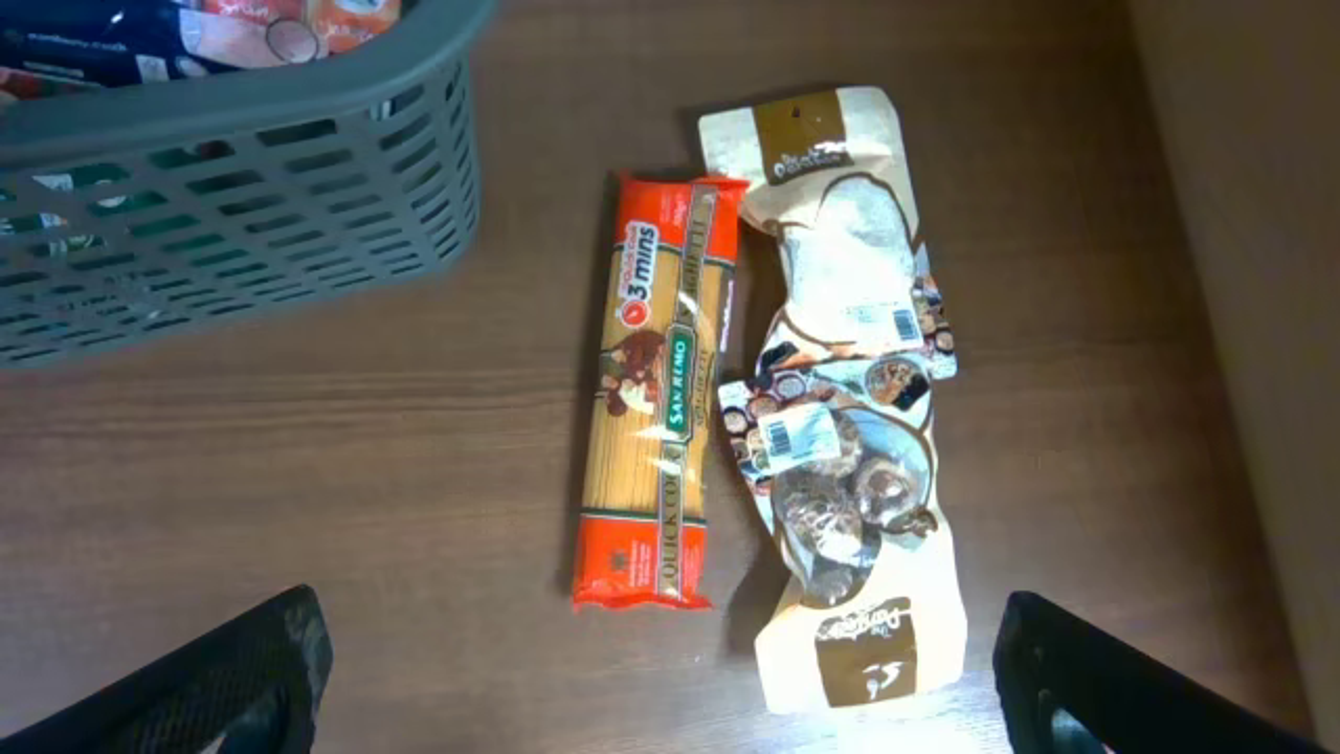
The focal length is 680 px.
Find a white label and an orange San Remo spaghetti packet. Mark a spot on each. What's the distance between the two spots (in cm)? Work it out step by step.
White label: at (798, 430), depth ≈ 46.5 cm
Orange San Remo spaghetti packet: at (677, 229), depth ≈ 46.8 cm
Difference in the image plane ≈ 16.1 cm
Depth difference = 46.8 - 46.5 = 0.3 cm
Total distance = sqrt(difference in the image plane^2 + depth difference^2) = sqrt(16.1^2 + 0.3^2) = 16.1 cm
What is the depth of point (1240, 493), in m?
0.52
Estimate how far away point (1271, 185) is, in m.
0.49
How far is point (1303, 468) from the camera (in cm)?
48.4
